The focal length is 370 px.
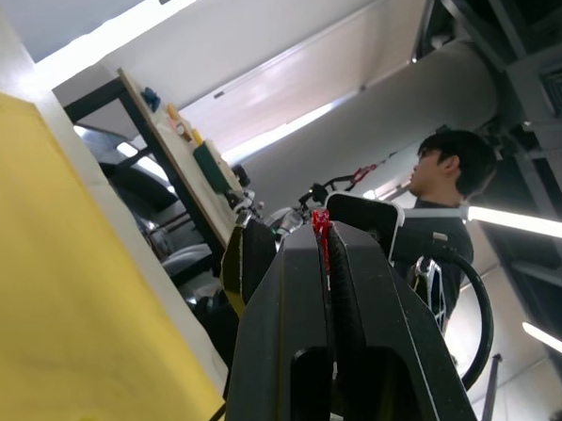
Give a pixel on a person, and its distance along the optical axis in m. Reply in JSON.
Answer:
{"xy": [441, 169], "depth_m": 0.995}

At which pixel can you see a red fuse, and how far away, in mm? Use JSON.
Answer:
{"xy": [321, 227], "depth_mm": 97}

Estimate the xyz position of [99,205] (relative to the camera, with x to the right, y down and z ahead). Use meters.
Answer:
(-0.265, -0.007, 0.539)

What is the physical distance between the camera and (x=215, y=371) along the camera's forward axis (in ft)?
1.959

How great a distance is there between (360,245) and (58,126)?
2.034 ft

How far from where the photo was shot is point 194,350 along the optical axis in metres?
0.563

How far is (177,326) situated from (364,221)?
1.414 feet

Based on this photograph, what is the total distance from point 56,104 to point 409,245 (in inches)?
24.94

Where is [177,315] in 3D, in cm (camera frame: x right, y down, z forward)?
(-16.3, 16.5, 58.1)

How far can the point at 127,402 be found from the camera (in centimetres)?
32.8

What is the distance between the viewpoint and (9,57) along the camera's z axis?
1.785 ft

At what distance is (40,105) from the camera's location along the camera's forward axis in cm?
54.5

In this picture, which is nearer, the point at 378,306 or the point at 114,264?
the point at 378,306

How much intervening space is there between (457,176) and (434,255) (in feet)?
2.901

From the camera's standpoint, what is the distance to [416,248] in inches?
8.05

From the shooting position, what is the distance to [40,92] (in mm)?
575

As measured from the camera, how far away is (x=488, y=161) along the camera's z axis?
983 mm

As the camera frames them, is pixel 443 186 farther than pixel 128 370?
Yes

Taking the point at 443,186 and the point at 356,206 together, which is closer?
the point at 356,206
